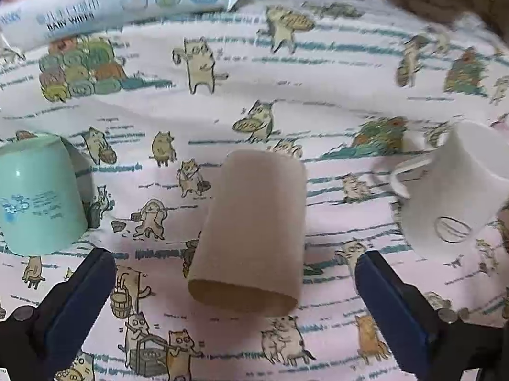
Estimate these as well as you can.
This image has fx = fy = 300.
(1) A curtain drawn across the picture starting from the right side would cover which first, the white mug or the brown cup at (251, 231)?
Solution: the white mug
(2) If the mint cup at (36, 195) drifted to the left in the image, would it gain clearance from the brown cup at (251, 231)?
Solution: yes
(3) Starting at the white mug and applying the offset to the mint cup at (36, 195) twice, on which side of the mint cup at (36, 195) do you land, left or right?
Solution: left
